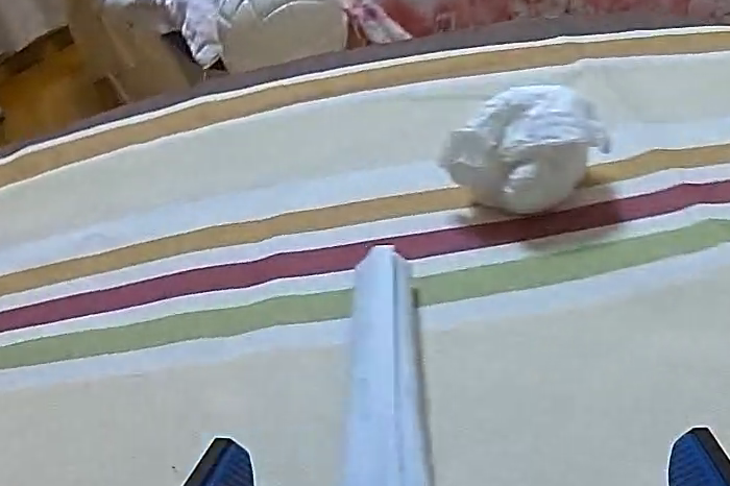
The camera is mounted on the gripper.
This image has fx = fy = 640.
### For the crumpled white tissue ball near x=527, y=147 to have a larger x coordinate than the long white strip near x=388, y=415, which way must the x-axis increase across the image: left or right?
Options: right | left
right

### Hit the crumpled white tissue ball near x=527, y=147 from its left side, as seen in the image: would it move toward the picture's middle?
Options: yes | no
no

### Which has less clearance from the photo's top edge, the long white strip near x=388, y=415 or the crumpled white tissue ball near x=527, y=147?
Options: the crumpled white tissue ball | the long white strip
the crumpled white tissue ball

